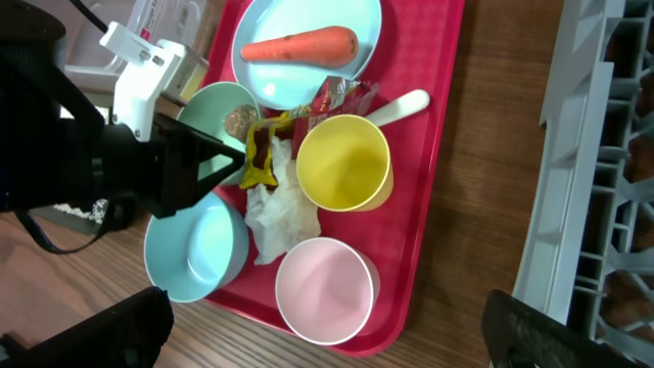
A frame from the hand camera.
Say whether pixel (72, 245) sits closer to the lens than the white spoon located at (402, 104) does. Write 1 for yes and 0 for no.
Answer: 0
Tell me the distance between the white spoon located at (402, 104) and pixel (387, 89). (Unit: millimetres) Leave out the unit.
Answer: 30
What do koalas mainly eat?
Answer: eucalyptus leaves
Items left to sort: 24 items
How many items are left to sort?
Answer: There are 24 items left to sort.
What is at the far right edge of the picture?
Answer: a light grey plastic rack
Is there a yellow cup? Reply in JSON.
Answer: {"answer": "yes"}
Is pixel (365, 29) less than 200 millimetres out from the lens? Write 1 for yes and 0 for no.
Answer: 0
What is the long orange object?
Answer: a carrot
